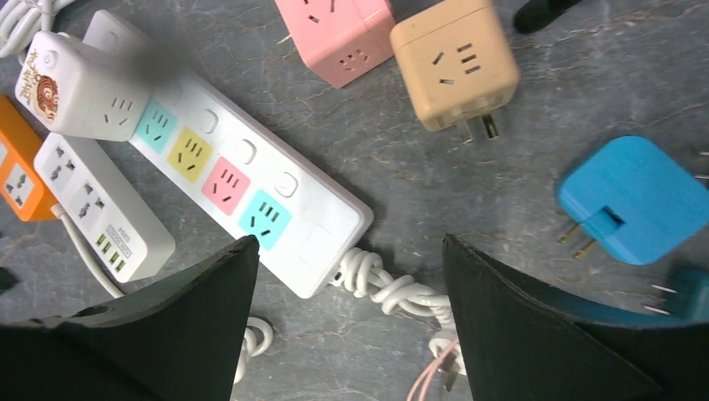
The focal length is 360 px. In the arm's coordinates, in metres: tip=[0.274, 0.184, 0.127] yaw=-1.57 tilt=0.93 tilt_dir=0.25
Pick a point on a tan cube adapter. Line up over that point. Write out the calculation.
Tan cube adapter: at (449, 42)
Going straight down, the gripper lands at: (402, 226)
Offset right in the picture ≈ 0.036 m
Offset up in the picture ≈ 0.103 m
Picture right, in the arm's axes = (cos(yaw), sin(yaw)) = (cos(-1.57), sin(-1.57)) = (0.001, -1.000)
Picture up, in the arm's axes = (-sin(yaw), cos(yaw)) = (1.000, 0.001)
Move = offset right × picture right + offset up × picture up = 0.036 × (0.001, -1.000) + 0.103 × (1.000, 0.001) = (0.103, -0.036) m
Target = tip + move = (0.274, 0.184) + (0.103, -0.036) = (0.377, 0.148) m
Distance to move = √(0.103² + (-0.036)²) = 0.109 m
Lined up before moving (within 0.02 m)? 0.109 ≥ 0.02, so no
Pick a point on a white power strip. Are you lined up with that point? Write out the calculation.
White power strip: at (131, 241)
Going straight down, the gripper lands at: (402, 226)
Offset right in the picture ≈ -0.226 m
Offset up in the picture ≈ -0.017 m
Picture right, in the arm's axes = (cos(yaw), sin(yaw)) = (cos(-1.57), sin(-1.57)) = (0.001, -1.000)
Picture up, in the arm's axes = (-sin(yaw), cos(yaw)) = (1.000, 0.001)
Move = offset right × picture right + offset up × picture up = -0.226 × (0.001, -1.000) + (-0.017) × (1.000, 0.001) = (-0.017, 0.226) m
Target = tip + move = (0.274, 0.184) + (-0.017, 0.226) = (0.257, 0.410) m
Distance to move = √((-0.017)² + 0.226²) = 0.227 m
Lined up (within 0.02 m)? 0.227 ≥ 0.02, so no
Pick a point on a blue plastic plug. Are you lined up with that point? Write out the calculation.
Blue plastic plug: at (636, 200)
Going straight down, the gripper lands at: (402, 226)
Offset right in the picture ≈ 0.136 m
Offset up in the picture ≈ 0.018 m
Picture right, in the arm's axes = (cos(yaw), sin(yaw)) = (cos(-1.57), sin(-1.57)) = (0.001, -1.000)
Picture up, in the arm's axes = (-sin(yaw), cos(yaw)) = (1.000, 0.001)
Move = offset right × picture right + offset up × picture up = 0.136 × (0.001, -1.000) + 0.018 × (1.000, 0.001) = (0.018, -0.136) m
Target = tip + move = (0.274, 0.184) + (0.018, -0.136) = (0.292, 0.048) m
Distance to move = √(0.018² + (-0.136)²) = 0.137 m
Lined up (within 0.02 m)? 0.137 ≥ 0.02, so no
